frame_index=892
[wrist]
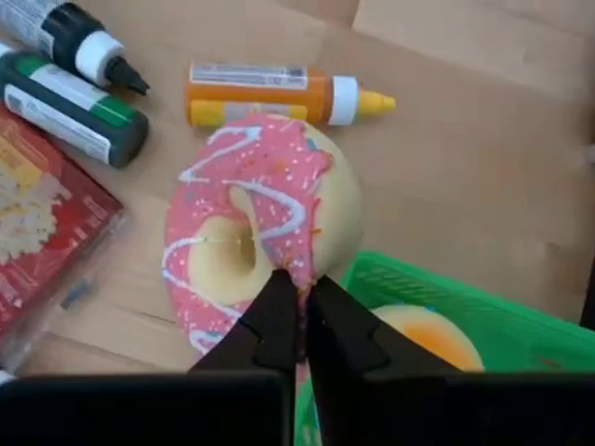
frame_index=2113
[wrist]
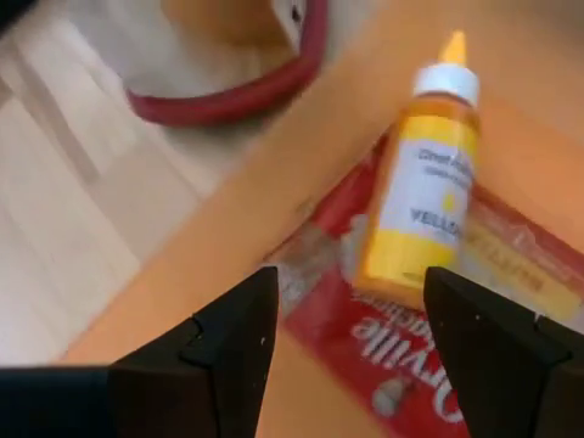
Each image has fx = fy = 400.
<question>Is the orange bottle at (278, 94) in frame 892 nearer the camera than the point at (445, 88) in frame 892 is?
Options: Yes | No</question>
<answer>Yes</answer>
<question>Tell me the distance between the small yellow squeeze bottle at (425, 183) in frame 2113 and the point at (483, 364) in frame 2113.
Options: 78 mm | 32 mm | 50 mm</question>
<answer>78 mm</answer>
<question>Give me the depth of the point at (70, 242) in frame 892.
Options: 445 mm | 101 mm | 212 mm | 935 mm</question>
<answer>212 mm</answer>
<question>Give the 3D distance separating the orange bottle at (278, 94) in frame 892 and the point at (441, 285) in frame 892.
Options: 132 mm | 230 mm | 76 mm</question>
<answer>132 mm</answer>
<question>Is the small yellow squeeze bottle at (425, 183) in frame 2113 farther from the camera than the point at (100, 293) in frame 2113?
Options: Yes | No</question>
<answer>No</answer>
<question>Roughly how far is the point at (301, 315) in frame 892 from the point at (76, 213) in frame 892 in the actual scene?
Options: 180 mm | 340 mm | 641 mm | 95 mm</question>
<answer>180 mm</answer>
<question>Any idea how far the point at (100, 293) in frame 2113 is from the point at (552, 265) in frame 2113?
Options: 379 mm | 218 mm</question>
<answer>218 mm</answer>
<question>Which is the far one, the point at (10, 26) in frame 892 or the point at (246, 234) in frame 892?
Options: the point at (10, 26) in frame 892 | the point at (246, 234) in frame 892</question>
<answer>the point at (10, 26) in frame 892</answer>
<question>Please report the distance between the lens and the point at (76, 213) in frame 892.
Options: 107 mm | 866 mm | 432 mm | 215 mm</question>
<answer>215 mm</answer>
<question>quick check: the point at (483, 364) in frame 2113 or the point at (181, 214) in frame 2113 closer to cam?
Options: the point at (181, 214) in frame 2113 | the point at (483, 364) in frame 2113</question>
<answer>the point at (483, 364) in frame 2113</answer>
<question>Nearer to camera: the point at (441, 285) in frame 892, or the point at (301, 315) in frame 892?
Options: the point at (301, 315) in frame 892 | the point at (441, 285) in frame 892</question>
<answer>the point at (301, 315) in frame 892</answer>
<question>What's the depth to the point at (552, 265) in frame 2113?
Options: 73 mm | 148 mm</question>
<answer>148 mm</answer>
